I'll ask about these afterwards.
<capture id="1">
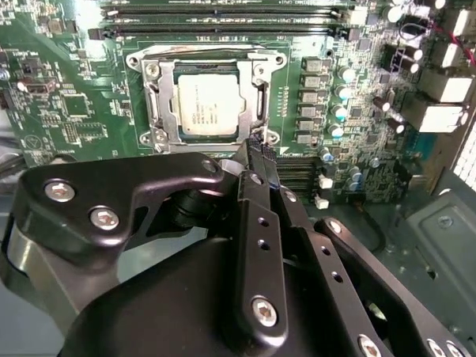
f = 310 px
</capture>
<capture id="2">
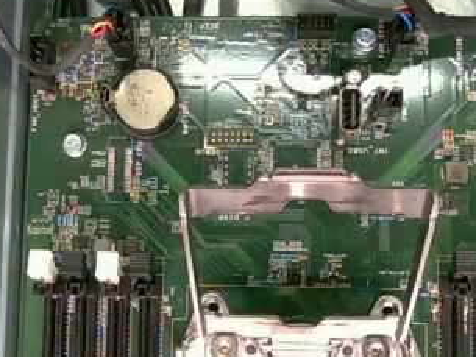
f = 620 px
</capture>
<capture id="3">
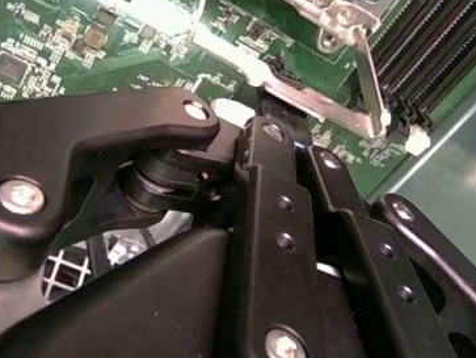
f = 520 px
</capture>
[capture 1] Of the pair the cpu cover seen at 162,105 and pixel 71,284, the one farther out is the cpu cover seen at 162,105.
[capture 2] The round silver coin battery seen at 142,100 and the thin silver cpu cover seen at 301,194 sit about 0.079 m from each other.
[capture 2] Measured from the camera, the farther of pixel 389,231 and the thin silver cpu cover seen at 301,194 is pixel 389,231.
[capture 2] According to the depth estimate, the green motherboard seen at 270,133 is 0.203 m from the camera.
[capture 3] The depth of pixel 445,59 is 0.197 m.
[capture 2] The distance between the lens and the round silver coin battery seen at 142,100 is 0.201 m.
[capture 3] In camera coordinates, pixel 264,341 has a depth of 0.066 m.
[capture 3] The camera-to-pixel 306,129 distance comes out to 0.144 m.
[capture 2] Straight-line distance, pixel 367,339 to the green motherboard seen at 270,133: 0.072 m.
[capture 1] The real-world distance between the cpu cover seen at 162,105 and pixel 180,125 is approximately 0.018 m.
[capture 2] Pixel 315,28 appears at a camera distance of 0.204 m.
